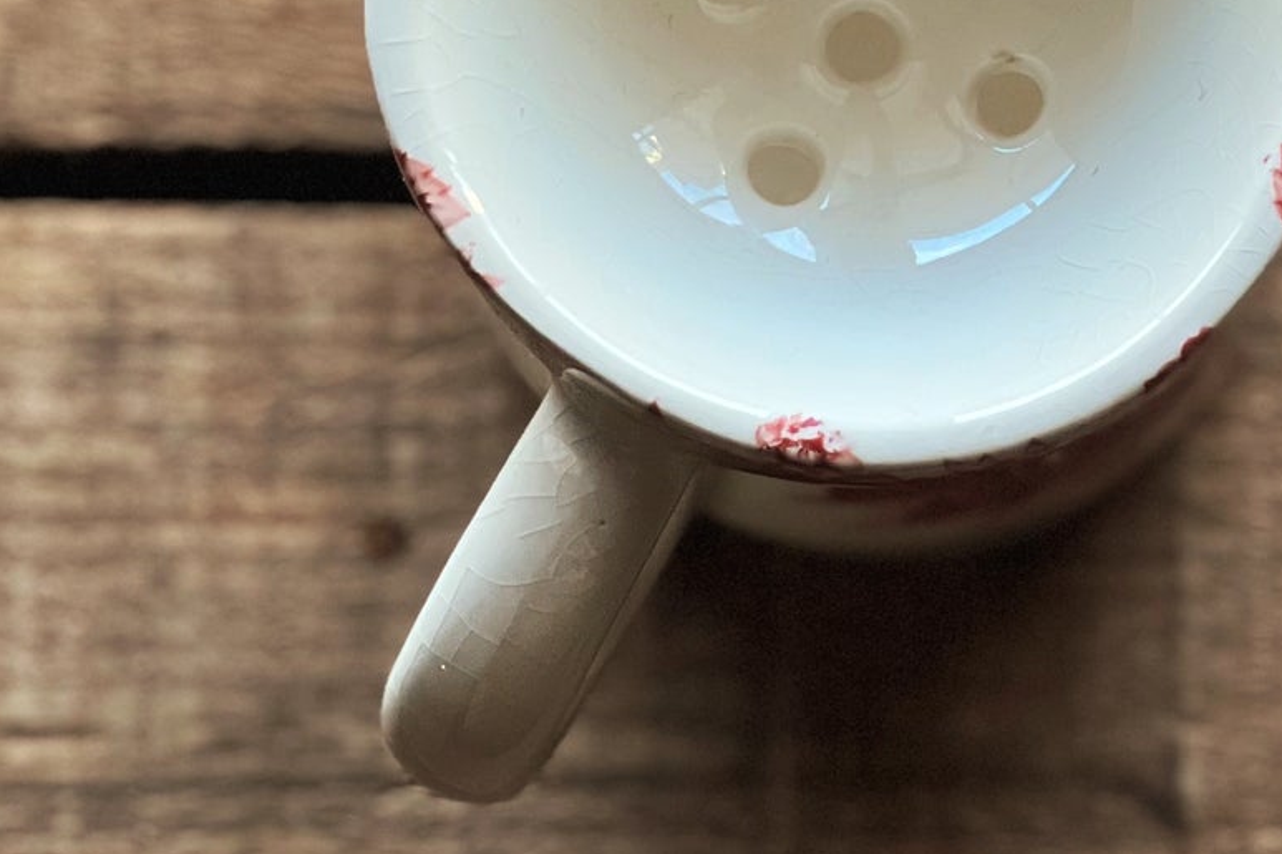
Depth of the mug handle at (536,596) from the viewer?
=> About 37.8 cm.
Now find how far the mug handle at (536,596) is from the surface at (823,123).
=> About 5.8 cm.
camera to the surface at (949,178) distance pls
=> About 41.2 cm.
Give me the depth of the surface at (868,357).
=> About 39.3 cm.
Tell me how far into the scene the surface at (823,123) sits, measured from the camera.
=> About 41.5 cm.
What's the z-distance of the surface at (1262,63) from the camera?
=> About 38.9 cm.
